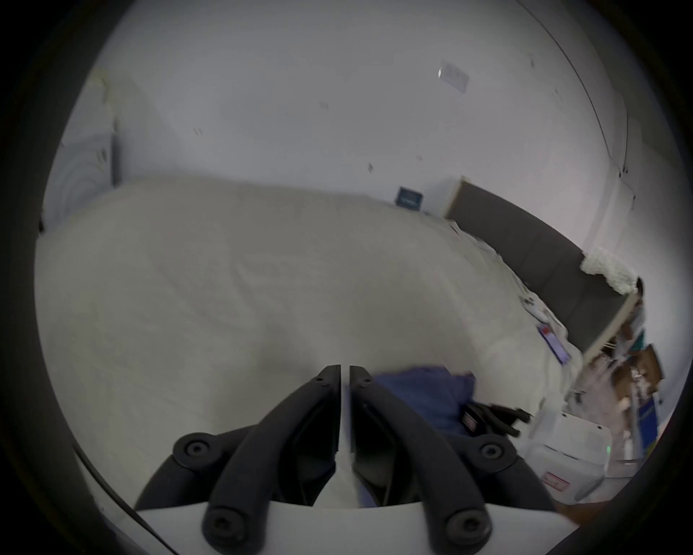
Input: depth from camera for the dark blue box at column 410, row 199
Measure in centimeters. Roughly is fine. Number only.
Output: 122
